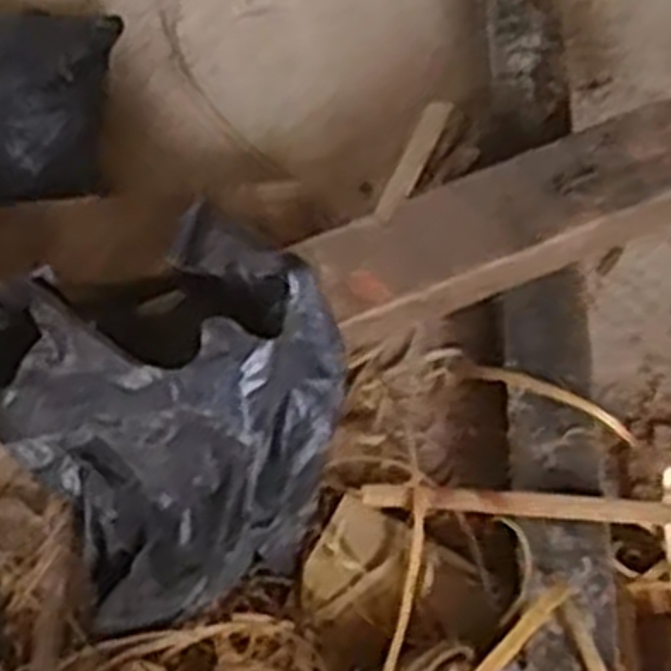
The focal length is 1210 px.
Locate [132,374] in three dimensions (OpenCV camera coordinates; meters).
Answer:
(-0.101, 0.019, 0.595)

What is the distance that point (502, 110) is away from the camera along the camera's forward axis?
0.803 meters

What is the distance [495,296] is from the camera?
2.482 feet

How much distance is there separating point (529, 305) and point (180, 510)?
251 mm

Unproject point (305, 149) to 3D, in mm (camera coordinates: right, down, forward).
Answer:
(-22, -132, 854)

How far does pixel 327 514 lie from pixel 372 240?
16.9 cm

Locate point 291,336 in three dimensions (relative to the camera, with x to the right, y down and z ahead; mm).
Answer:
(-23, 0, 613)

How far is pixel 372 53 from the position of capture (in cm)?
89.7

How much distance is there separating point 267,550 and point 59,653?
13.6 centimetres

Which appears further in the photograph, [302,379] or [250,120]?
[250,120]

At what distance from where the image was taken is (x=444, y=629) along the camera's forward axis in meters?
0.693

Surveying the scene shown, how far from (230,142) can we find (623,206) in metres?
0.281

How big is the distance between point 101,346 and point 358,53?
391mm

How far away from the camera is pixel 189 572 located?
2.110 feet

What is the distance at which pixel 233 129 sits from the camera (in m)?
0.859

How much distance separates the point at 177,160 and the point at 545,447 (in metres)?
0.316

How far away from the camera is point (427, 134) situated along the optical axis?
860 mm

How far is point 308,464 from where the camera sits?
0.659 metres

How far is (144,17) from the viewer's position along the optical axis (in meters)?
0.890

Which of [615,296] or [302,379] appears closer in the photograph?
[302,379]
